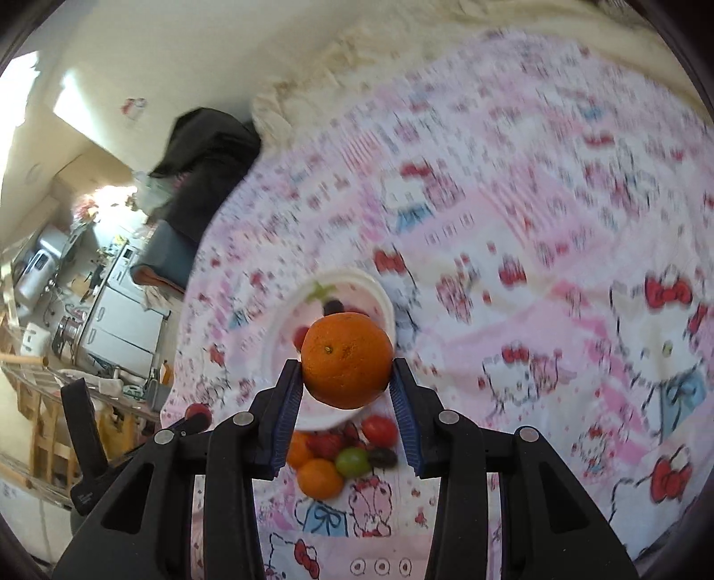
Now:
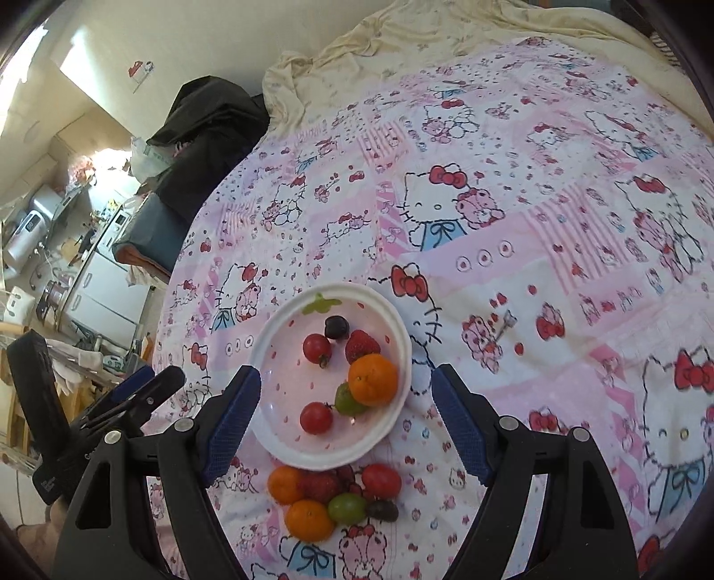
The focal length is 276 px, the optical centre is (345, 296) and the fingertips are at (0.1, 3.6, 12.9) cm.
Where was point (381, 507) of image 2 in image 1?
[381, 454]
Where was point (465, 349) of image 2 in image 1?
[441, 307]
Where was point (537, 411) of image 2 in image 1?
[509, 345]
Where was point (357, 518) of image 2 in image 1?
[363, 470]
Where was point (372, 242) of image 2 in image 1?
[357, 234]
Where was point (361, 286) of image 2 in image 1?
[350, 271]
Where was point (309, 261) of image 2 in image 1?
[307, 259]
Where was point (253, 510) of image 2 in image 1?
[271, 483]
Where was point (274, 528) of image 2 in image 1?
[290, 495]
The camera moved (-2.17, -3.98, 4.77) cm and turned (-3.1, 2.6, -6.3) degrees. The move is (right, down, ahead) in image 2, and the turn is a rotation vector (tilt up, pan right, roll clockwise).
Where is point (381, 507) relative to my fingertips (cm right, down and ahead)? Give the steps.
In image 1: (381, 454)
Lens distortion: too large to triangulate
Depth ~ 16.9 cm
Right of the camera ~ 2.8 cm
Down from the camera ~ 16.6 cm
From the fingertips = (right, down, depth) - fingertips = (2.8, 16.6, 16.9) - (0.1, 3.6, 12.9) = (2.7, 13.0, 4.0) cm
Is that point where the fingertips would close? no
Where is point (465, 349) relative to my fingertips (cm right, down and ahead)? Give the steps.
In image 1: (441, 307)
Lens distortion: too large to triangulate
Depth ~ 21.9 cm
Right of the camera ~ 10.3 cm
Down from the camera ~ 4.6 cm
From the fingertips = (right, down, depth) - fingertips = (10.3, 4.6, 21.9) - (0.1, 3.6, 12.9) = (10.2, 1.0, 9.0) cm
Is that point where the fingertips would close? no
